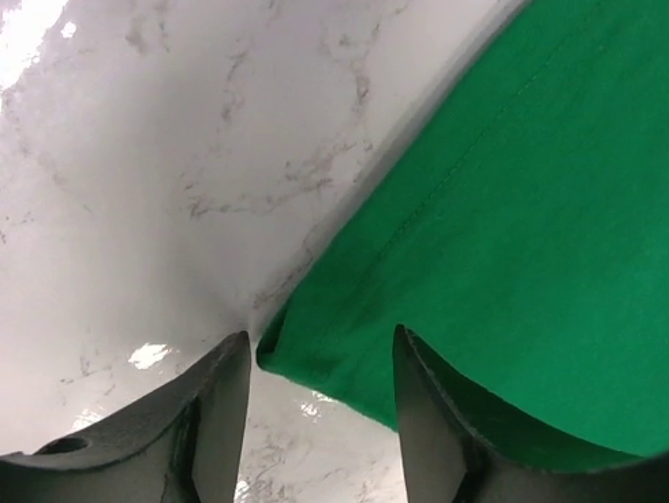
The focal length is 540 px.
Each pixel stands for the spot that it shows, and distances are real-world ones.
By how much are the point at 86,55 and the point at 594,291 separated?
0.162m

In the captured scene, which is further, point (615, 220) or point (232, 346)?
point (615, 220)

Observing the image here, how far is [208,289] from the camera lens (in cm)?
14.0

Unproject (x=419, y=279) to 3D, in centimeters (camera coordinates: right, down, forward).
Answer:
(2.5, 0.8, 15.5)

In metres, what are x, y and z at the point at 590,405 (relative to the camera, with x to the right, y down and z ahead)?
(0.098, 0.059, 0.203)

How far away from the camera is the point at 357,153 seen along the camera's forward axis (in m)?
0.137

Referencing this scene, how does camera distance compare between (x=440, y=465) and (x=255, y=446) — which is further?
(x=255, y=446)

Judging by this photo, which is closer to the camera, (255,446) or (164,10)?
(164,10)

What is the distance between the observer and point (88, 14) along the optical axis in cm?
10.8

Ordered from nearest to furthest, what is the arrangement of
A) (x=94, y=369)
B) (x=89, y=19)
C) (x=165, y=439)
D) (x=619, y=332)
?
(x=165, y=439) < (x=89, y=19) < (x=94, y=369) < (x=619, y=332)

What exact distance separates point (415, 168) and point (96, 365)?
0.326 ft

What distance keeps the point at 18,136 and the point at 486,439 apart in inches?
4.31

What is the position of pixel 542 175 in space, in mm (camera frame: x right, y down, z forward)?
(59, -21, 153)

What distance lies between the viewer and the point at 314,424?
0.171m

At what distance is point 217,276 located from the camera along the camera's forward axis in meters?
0.140

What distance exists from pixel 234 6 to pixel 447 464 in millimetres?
99

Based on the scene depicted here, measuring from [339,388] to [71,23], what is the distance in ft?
0.388

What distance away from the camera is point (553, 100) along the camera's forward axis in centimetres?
14.4

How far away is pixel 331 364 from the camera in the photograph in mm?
158

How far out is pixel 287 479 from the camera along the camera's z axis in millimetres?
178

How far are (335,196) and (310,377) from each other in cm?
5.6

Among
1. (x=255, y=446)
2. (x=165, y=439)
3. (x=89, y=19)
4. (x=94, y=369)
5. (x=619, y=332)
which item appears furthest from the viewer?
(x=619, y=332)

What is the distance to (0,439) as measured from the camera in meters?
0.140
